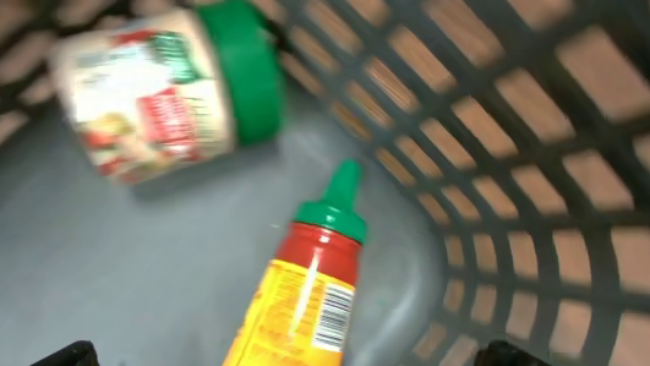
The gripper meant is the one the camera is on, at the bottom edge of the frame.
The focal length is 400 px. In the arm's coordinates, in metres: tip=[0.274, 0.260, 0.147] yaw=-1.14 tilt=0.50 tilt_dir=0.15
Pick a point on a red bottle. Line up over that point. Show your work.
Red bottle: pixel (290, 337)
Where the gripper would land: (260, 298)
Gap right in the image ~ 0.012 m
Gap up in the image ~ -0.014 m
Image right, in the arm's axes = (cos(yaw), sin(yaw)) = (cos(-1.14), sin(-1.14)) = (0.418, -0.909)
Image up, in the arm's axes = (-sin(yaw), cos(yaw)) = (0.909, 0.418)
Move = gap right * image right + gap up * image up = 0.012 * (0.418, -0.909) + (-0.014) * (0.909, 0.418) = (-0.008, -0.017) m
Goal = tip + move = (0.274, 0.260) + (-0.008, -0.017) = (0.266, 0.243) m
Length of the move = sqrt((-0.008)**2 + (-0.017)**2) = 0.019 m
Lined up before moving (within 0.02 m)? 0.019 < 0.02, so yes
